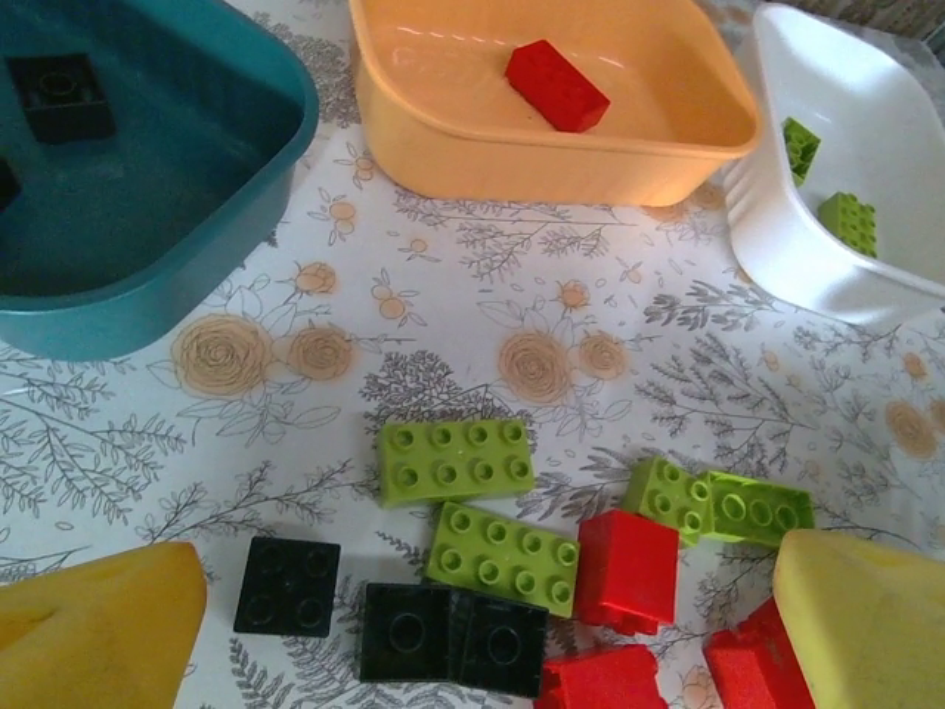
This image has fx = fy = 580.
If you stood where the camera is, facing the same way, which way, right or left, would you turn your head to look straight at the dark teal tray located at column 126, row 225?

left

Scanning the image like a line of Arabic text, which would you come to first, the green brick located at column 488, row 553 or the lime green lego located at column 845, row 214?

the lime green lego

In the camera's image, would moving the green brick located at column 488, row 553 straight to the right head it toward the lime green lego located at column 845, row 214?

yes

